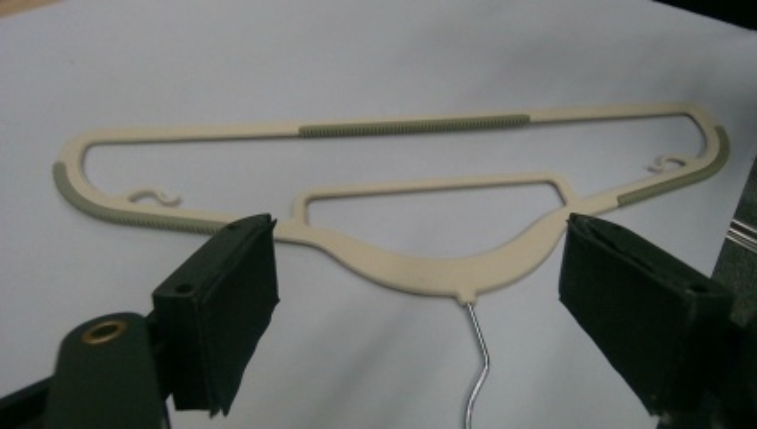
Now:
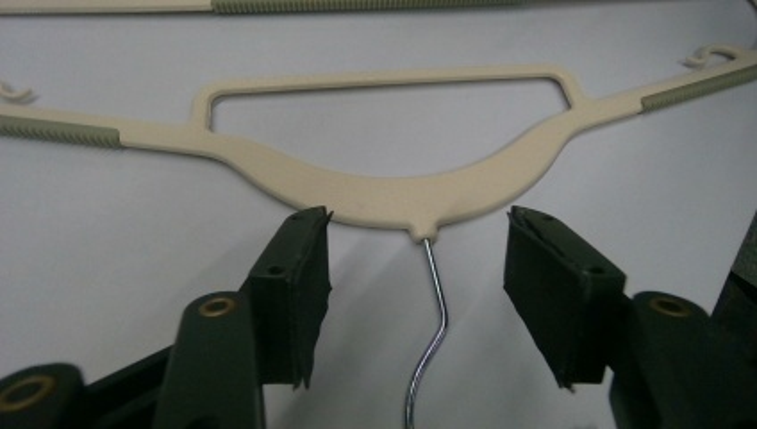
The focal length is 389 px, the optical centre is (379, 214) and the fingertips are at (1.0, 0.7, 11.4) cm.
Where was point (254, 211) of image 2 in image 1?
[343, 286]
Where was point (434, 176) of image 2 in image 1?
[471, 257]
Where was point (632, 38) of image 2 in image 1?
[608, 149]
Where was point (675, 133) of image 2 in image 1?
[645, 223]
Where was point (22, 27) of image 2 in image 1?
[168, 151]
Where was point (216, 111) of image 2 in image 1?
[309, 210]
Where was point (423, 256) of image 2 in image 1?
[467, 316]
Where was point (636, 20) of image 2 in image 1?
[610, 136]
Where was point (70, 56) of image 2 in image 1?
[202, 170]
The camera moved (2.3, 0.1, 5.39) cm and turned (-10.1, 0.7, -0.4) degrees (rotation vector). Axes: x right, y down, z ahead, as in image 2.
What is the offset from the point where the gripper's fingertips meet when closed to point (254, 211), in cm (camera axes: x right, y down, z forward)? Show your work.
Same point in image 1: (343, 286)
Lens distortion: small
With the camera's turn undone = (343, 286) rotated by (10.1, -0.7, 0.4) degrees = (339, 216)
Parallax in x = 339 - 254 = 85 px
Pixels from centre = 339 - 379 = -40 px
Depth = (focal length * move right - pixels from centre * move ahead) / parallax = (389 * 2.3 - (-40) * 5.39) / 85 = (894.7 - (-215.6)) / 85 = 1110.3 / 85 = 13.1 cm
Right of the camera = (x - centre x) * depth / focal length = (254 - 379) * 13.1 / 389 = -4.2 cm
Down from the camera = (y - centre y) * depth / focal length = (211 - 214) * 13.1 / 389 = -0.1 cm
Offset = (right, down, depth) - fingertips = (-4.2, -0.1, 13.1) - (1.0, 0.7, 11.4) = (-5.2, -0.8, 1.7) cm
Between the fingers? no
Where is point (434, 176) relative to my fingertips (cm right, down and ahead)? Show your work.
Same point in image 1: (471, 257)
Lens distortion: small
With the camera's turn undone = (471, 257) rotated by (10.1, -0.7, 0.4) degrees = (466, 189)
Parallax in x = 466 - 434 = 32 px
Pixels from centre = 466 - 379 = 87 px
Depth = (focal length * move right - pixels from centre * move ahead) / parallax = (389 * 2.3 - 87 * 5.39) / 32 = (894.7 - 468.93) / 32 = 425.77 / 32 = 13.3 cm
Right of the camera = (x - centre x) * depth / focal length = (434 - 379) * 13.3 / 389 = 1.9 cm
Down from the camera = (y - centre y) * depth / focal length = (176 - 214) * 13.3 / 389 = -1.3 cm
Offset = (right, down, depth) - fingertips = (1.9, -1.3, 13.3) - (1.0, 0.7, 11.4) = (0.9, -2.0, 1.9) cm
Between the fingers? no
